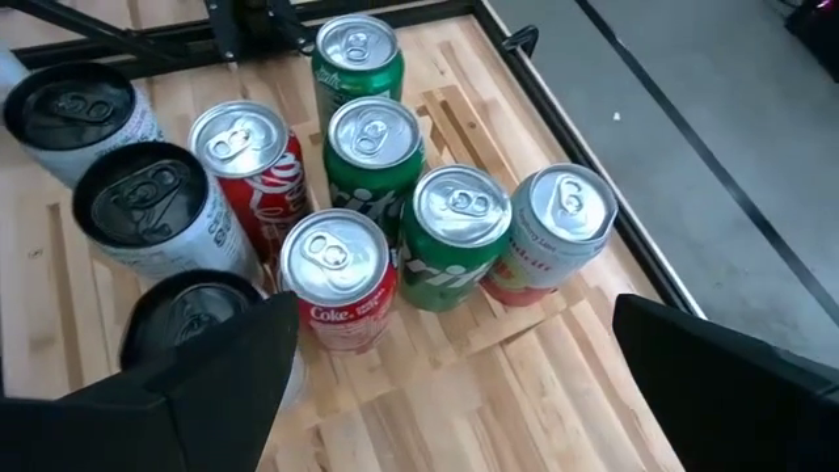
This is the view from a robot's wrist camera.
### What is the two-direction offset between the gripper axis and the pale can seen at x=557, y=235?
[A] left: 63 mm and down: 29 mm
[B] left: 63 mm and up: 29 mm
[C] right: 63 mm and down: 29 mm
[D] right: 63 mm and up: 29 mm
C

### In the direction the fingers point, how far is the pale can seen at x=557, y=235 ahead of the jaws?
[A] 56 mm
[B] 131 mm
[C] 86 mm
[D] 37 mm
B

